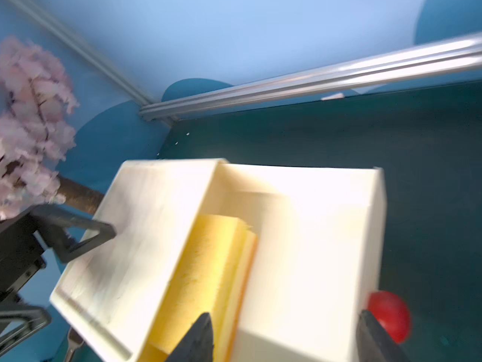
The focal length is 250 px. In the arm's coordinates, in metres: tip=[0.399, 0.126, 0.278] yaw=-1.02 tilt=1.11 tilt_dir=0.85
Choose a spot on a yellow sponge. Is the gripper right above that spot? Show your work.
Yellow sponge: at (207, 272)
Going straight down, the gripper lands at: (398, 352)
Offset right in the image ≈ -0.122 m
Offset up in the image ≈ 0.054 m
Image right, in the arm's axes = (cos(yaw), sin(yaw)) = (cos(-1.02), sin(-1.02)) = (0.523, -0.852)
Image up, in the arm's axes = (-sin(yaw), cos(yaw)) = (0.852, 0.523)
Move = offset right × image right + offset up × image up = -0.122 × (0.523, -0.852) + 0.054 × (0.852, 0.523) = (-0.018, 0.132) m
Target = tip + move = (0.399, 0.126) + (-0.018, 0.132) = (0.381, 0.258) m
Distance to move = √((-0.018)² + 0.132²) = 0.133 m
Lined up (within 0.02 m)? 0.133 ≥ 0.02, so no
